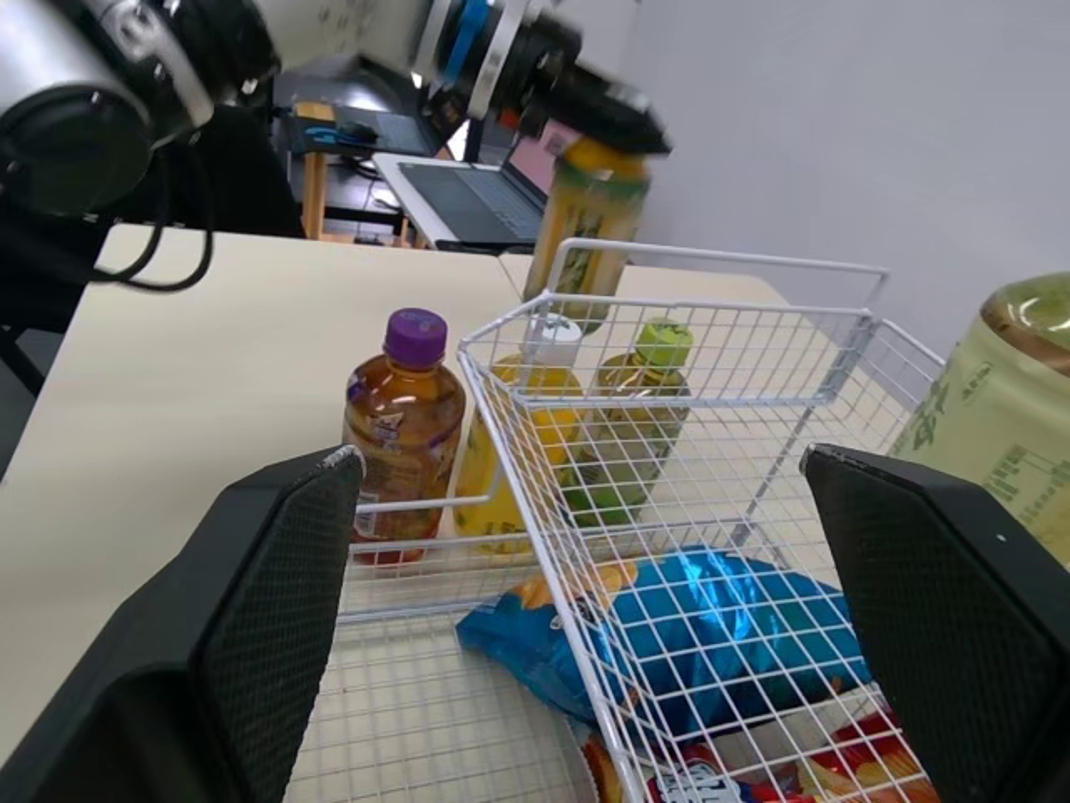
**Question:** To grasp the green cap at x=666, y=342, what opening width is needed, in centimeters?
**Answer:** I'd say 2.8 cm.

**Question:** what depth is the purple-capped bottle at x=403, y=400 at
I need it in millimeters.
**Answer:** It's about 317 mm away.

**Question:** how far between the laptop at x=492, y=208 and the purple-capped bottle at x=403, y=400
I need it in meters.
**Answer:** Close to 0.902 m.

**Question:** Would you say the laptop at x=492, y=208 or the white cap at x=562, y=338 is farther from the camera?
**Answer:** I'd go with the laptop.

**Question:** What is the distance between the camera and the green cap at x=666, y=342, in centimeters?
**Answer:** Depth: 35.4 cm.

